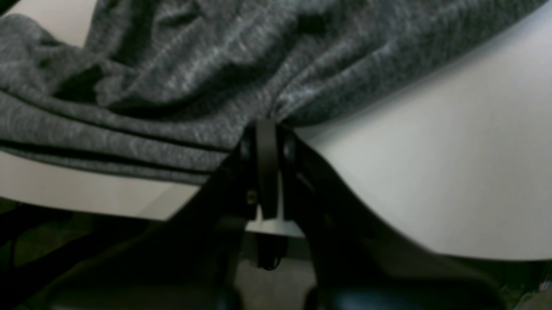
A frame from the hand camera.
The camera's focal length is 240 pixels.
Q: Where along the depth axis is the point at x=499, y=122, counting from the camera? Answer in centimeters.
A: Roughly 10.7 centimeters.
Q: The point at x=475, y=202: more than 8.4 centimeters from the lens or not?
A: Yes.
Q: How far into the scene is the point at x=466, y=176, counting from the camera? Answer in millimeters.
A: Roughly 111 millimeters.
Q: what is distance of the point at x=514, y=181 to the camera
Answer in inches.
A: Roughly 4.2 inches.
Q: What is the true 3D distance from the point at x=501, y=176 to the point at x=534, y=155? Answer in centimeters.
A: Roughly 1.6 centimeters.
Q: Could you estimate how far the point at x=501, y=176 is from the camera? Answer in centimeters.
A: Roughly 10.9 centimeters.
